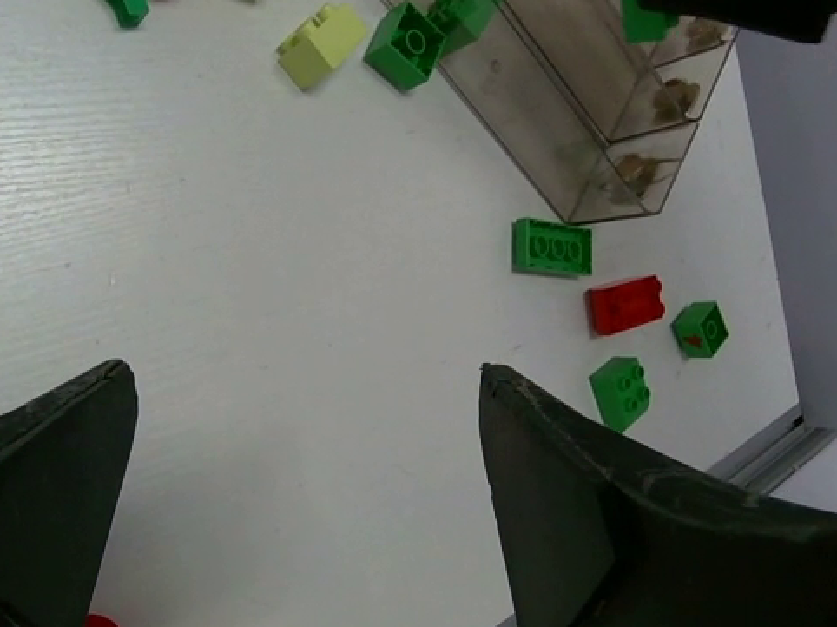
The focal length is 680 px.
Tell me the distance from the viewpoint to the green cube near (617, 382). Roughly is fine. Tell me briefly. About 45 centimeters from the camera.
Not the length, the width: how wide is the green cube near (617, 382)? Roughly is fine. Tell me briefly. Best guess: 4 centimeters.
